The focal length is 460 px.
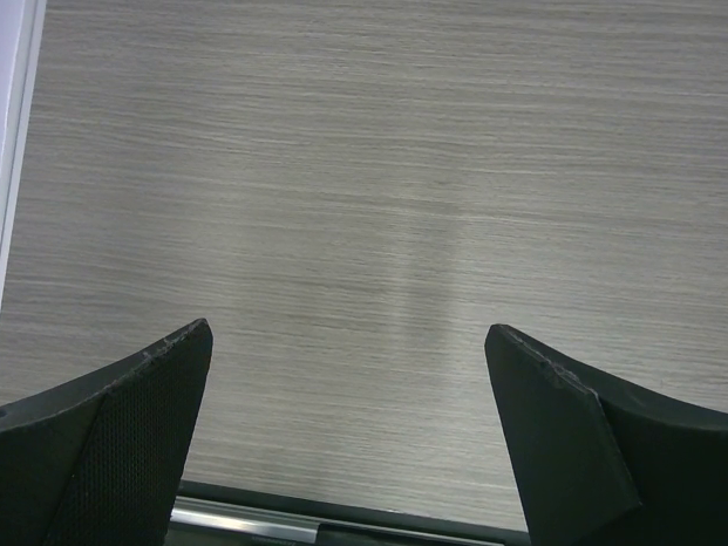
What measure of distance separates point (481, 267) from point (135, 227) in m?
0.27

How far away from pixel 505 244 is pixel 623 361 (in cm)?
11.8

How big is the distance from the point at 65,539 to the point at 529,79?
1.227ft

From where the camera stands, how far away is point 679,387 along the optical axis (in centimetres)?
32.3

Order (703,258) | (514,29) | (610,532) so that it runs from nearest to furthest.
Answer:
(610,532)
(703,258)
(514,29)

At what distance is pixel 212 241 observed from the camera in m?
0.36

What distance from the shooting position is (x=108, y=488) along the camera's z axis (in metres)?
0.09

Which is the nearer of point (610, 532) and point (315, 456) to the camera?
point (610, 532)

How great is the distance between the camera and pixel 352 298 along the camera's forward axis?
0.34m

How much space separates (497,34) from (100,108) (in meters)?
0.32

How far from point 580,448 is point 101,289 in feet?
1.21

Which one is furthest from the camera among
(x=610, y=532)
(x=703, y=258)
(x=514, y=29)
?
(x=514, y=29)

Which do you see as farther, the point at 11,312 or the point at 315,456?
the point at 11,312

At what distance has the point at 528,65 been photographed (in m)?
0.35

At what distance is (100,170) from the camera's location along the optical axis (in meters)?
0.37

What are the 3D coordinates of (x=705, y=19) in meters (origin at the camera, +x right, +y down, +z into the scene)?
(0.251, -0.187, 0.339)

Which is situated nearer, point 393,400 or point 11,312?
point 393,400

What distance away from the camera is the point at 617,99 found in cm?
34.0

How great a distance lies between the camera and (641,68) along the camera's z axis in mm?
340

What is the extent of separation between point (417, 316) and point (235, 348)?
0.14 m

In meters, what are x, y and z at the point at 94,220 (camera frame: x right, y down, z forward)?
(-0.216, -0.042, 0.366)

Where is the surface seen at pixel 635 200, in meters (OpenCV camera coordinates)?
(0.198, -0.052, 0.333)

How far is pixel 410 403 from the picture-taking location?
1.106 ft
